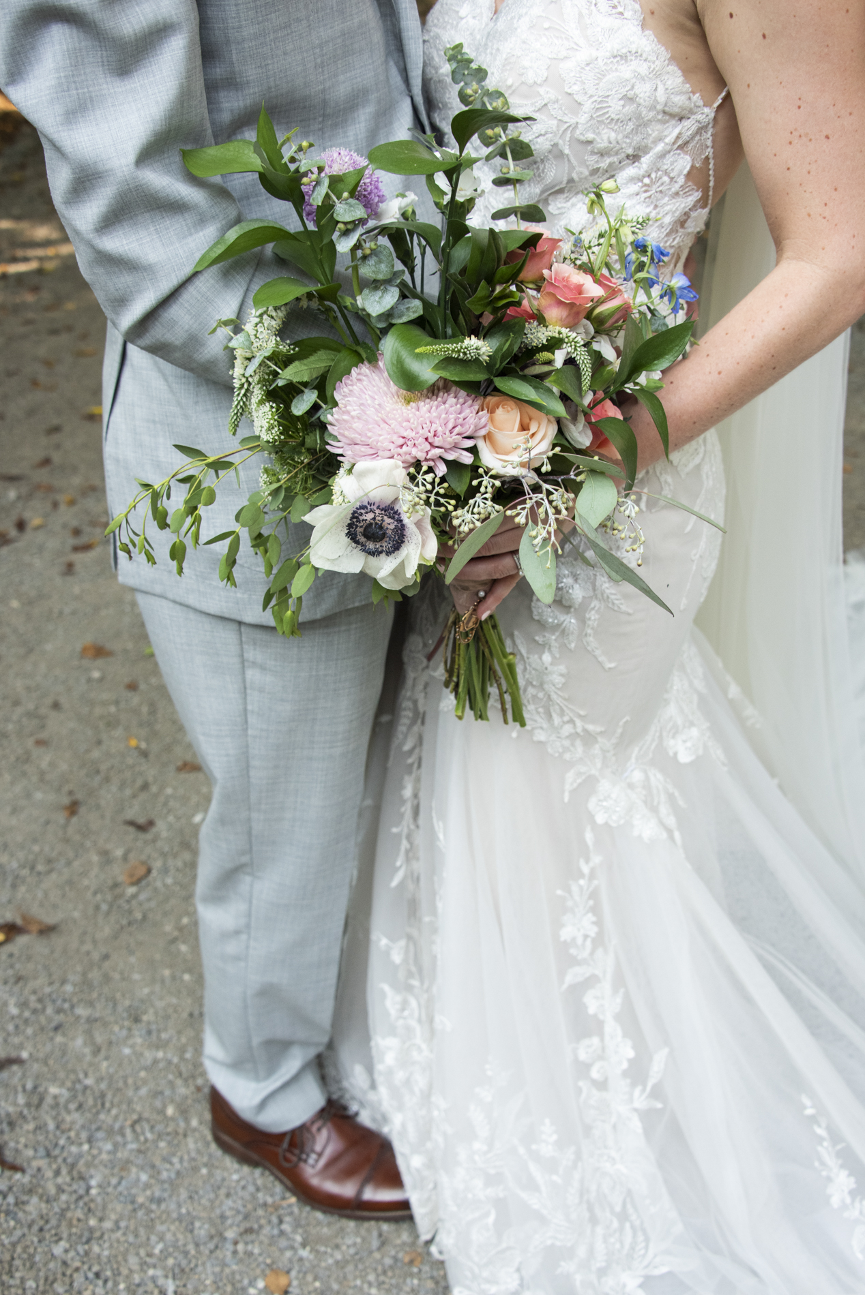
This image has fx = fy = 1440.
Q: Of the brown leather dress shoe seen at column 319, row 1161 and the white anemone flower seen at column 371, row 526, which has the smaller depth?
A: The white anemone flower
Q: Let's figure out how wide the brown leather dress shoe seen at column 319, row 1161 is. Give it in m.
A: 0.12 meters
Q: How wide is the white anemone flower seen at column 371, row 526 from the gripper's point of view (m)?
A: 0.10 meters
